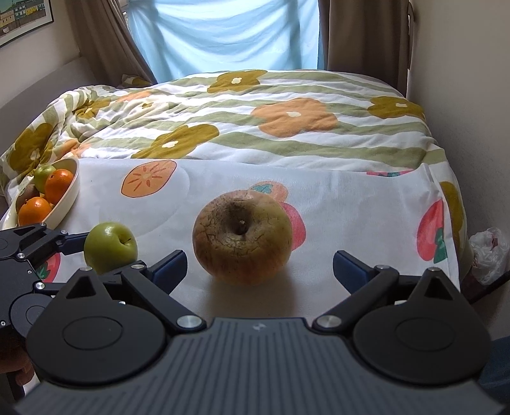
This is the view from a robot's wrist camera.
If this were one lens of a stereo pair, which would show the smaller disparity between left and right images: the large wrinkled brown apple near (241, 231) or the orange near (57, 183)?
the orange

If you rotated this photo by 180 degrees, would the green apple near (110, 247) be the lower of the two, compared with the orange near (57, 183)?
no

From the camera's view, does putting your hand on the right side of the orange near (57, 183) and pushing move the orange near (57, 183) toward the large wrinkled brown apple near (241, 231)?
no

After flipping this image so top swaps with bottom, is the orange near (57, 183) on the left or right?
left

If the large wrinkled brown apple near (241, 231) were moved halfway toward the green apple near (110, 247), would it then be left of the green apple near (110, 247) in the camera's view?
no

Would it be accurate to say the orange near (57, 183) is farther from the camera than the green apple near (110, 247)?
yes

